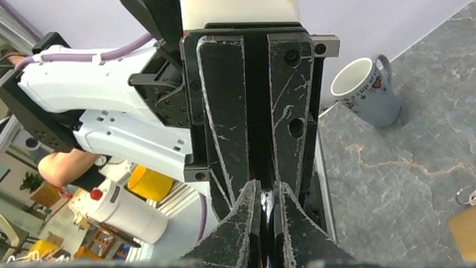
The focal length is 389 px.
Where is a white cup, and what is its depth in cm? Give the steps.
Location: (367, 94)
Endpoints: (356, 60), (372, 125)
Span in pixels = √((372 - 356)² + (125 - 60)²) = 67 px
Physical span ≈ 9.5 cm
Depth = focal length · physical span / span in pixels = 389 · 9.5 / 67 = 55.2 cm
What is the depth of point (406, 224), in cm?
42.4
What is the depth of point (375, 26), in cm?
69.3
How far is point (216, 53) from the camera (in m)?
0.173
